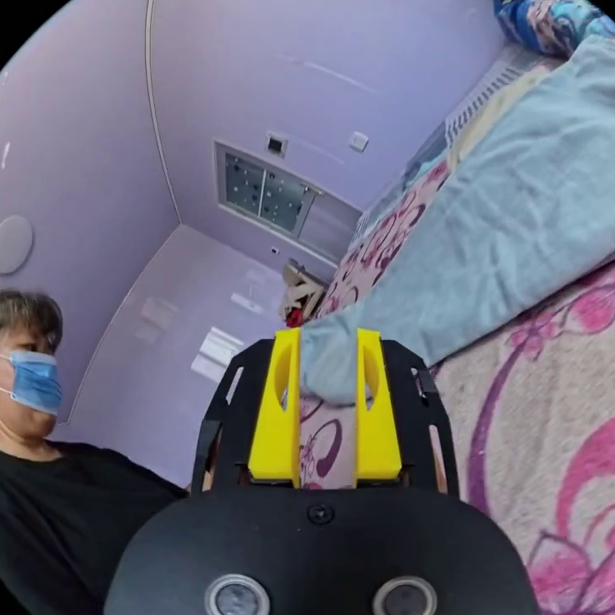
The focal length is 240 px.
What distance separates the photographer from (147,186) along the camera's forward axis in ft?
6.32

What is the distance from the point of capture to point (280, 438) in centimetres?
6.4

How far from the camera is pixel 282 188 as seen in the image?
1.80 m

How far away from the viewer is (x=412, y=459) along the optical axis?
55 mm

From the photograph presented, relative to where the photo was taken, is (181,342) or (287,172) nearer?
(287,172)

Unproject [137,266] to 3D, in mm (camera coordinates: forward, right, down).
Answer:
(2489, -2089, -552)

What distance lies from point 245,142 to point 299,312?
1.68m

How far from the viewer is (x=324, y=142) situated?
4.251 feet

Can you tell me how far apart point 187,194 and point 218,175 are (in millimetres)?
652

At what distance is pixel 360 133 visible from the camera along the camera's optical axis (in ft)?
3.76

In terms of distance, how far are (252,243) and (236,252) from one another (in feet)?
1.33

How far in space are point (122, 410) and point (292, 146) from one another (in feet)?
10.29

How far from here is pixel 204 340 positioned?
2.60m

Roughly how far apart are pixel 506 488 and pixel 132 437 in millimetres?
3239

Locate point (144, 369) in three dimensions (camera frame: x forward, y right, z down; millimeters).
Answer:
(2330, -1918, 670)

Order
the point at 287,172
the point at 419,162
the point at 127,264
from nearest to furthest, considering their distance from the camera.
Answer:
the point at 419,162 → the point at 287,172 → the point at 127,264

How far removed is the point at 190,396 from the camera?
237.4 cm

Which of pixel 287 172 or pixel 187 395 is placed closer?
pixel 287 172

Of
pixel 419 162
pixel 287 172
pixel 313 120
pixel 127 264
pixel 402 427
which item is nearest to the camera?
pixel 402 427

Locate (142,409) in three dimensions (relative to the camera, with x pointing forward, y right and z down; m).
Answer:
(2.182, -1.938, 1.111)

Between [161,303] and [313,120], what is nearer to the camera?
[313,120]

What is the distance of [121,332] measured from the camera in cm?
237.4

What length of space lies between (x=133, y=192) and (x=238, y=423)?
8.784 ft
